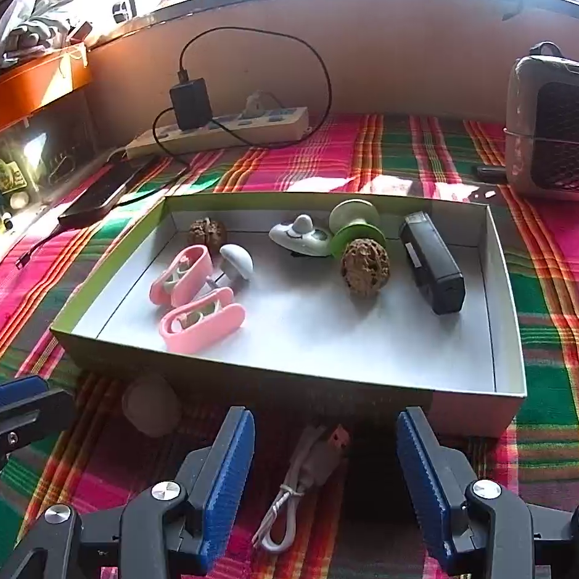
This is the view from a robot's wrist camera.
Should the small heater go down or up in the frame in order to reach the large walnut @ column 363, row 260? down
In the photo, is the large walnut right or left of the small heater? left
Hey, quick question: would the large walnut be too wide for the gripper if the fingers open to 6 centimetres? no
